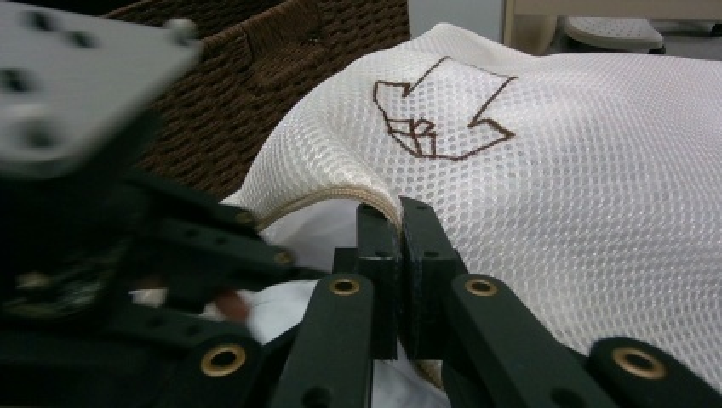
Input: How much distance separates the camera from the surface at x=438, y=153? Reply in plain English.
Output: That's 147 millimetres.
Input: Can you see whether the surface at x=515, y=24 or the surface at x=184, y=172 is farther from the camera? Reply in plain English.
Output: It's the surface at x=515, y=24.
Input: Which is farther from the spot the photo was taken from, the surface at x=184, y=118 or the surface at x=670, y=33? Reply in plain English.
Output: The surface at x=670, y=33 sits farther back.
